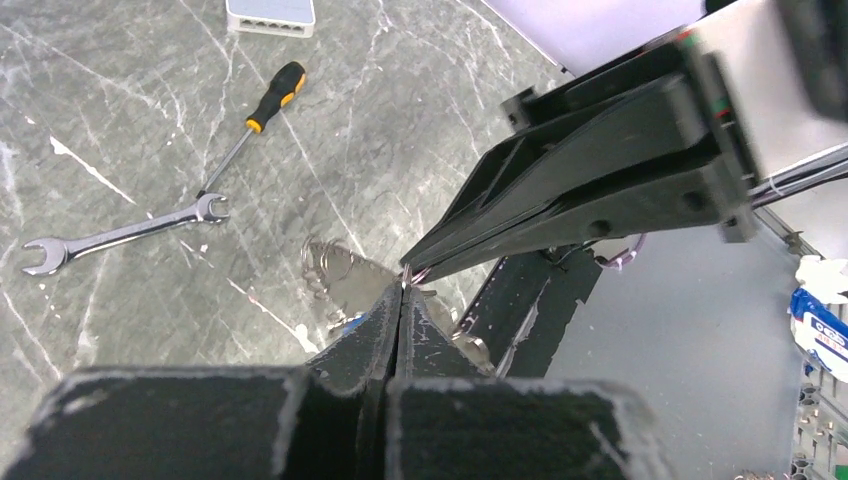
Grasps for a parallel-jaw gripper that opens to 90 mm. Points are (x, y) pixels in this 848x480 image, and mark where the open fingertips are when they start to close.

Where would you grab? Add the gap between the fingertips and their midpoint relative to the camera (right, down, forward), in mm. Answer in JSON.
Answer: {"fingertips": [[240, 117], [273, 134]], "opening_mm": 39, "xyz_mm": [-186, -131, 483]}

